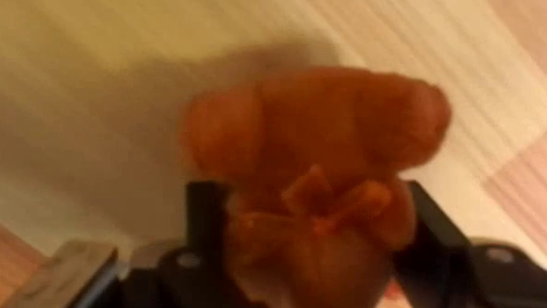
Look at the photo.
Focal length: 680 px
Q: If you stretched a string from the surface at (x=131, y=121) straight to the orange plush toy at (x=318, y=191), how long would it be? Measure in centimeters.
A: 5.7 cm.
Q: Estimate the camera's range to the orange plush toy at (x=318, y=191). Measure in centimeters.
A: 14.4 cm.
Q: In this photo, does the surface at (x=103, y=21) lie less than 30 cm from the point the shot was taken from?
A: Yes.
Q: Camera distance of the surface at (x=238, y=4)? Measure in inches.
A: 6.6 in.
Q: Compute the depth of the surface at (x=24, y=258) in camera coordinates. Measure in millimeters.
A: 181 mm.
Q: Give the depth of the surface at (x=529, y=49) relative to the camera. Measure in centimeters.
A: 18.9 cm.
